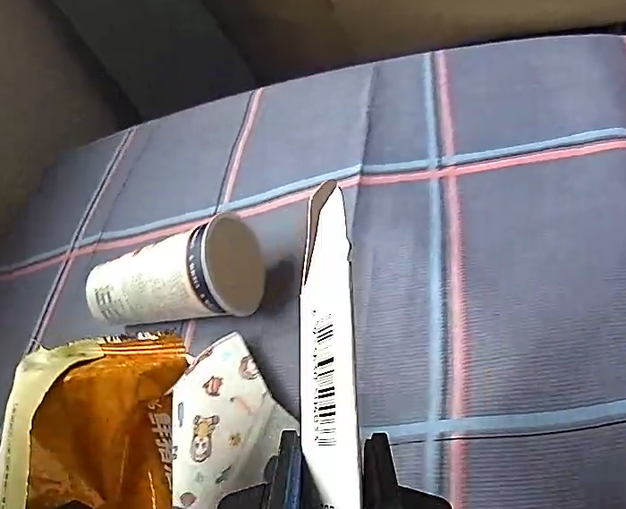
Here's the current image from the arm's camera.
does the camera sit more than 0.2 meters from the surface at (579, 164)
Yes.
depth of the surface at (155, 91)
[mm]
~907 millimeters.
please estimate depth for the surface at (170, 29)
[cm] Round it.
~88 centimeters.
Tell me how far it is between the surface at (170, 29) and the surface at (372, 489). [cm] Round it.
~93 centimeters.
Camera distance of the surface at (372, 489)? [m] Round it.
~0.10 meters.
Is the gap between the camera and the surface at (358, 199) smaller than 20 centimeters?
No.
